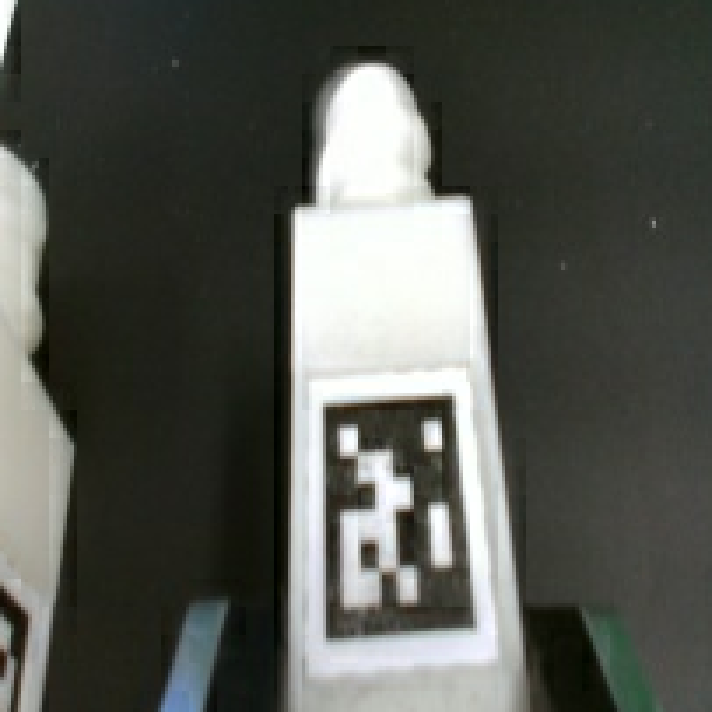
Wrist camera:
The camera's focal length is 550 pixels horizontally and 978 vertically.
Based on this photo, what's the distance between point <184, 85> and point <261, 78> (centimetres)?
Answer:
1.8 cm
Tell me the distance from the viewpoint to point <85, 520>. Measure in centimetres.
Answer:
9.8 cm
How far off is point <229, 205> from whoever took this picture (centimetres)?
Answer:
11.9 cm
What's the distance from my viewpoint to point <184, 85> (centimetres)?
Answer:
13.0 cm
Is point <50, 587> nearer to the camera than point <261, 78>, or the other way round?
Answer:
point <50, 587>
